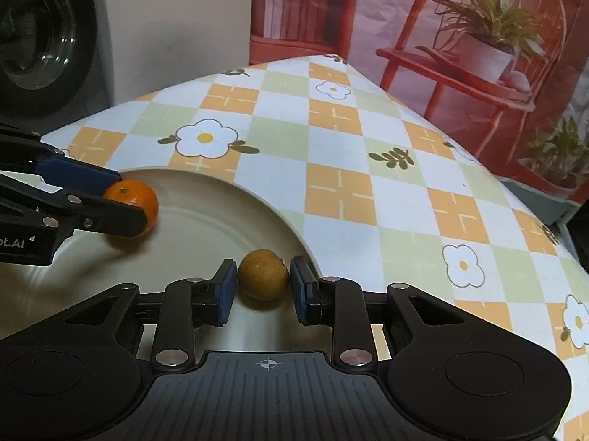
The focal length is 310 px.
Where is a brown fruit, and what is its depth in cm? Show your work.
Pixel: (263, 273)
Opposite edges: (263, 248), (263, 302)
Size in pixels = 302 - 248 = 54 px
Actual size ≈ 2.6 cm
Depth = focal length * actual size / size in pixels = 310 * 2.6 / 54 = 14.9 cm
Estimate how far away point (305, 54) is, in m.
0.622
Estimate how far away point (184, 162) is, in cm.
24.7
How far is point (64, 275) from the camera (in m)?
0.163
